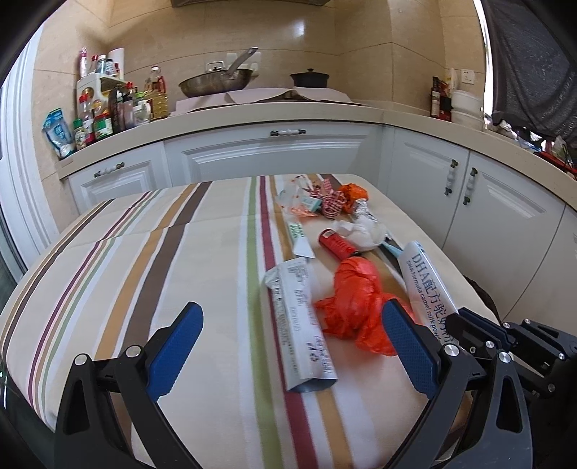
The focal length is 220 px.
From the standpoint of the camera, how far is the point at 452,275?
21.1 centimetres

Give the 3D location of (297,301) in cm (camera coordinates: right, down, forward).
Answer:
(0.4, 4.5, 16.3)

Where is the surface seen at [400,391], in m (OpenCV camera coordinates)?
(0.077, 0.107, 0.117)

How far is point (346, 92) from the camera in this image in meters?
1.048

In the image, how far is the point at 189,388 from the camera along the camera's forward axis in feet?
0.403

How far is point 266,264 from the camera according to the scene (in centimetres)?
24.1

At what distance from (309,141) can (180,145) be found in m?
0.426

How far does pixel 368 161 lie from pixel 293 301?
2.716 ft

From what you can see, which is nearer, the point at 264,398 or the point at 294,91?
the point at 264,398

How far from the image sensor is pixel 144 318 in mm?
172

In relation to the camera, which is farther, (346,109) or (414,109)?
(414,109)

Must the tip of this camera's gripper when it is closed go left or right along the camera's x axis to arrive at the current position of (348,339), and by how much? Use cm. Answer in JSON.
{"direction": "right", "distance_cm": 4.6}

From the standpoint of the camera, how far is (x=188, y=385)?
125 millimetres

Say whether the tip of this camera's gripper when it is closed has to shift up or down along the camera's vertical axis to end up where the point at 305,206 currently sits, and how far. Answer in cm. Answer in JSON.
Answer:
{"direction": "up", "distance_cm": 8.5}

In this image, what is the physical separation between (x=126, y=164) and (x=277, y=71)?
941 mm

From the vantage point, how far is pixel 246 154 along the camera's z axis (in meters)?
0.658

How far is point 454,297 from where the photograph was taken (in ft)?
0.604

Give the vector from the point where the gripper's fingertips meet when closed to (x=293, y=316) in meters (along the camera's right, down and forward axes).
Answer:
(0.001, 0.017, 0.019)

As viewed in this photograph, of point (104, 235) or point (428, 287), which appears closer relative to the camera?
point (428, 287)

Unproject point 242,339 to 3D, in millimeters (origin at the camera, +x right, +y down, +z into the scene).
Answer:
(-40, 78, 163)

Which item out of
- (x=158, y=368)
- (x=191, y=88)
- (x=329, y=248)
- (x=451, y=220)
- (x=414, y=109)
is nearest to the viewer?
(x=158, y=368)

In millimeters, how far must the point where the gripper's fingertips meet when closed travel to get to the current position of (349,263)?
64

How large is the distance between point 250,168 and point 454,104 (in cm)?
100.1

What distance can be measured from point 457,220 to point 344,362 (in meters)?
0.668

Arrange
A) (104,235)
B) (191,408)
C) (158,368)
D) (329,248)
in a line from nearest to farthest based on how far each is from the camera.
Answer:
1. (158,368)
2. (191,408)
3. (329,248)
4. (104,235)

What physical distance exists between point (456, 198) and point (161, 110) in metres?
1.164

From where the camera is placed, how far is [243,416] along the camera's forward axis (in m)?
0.110
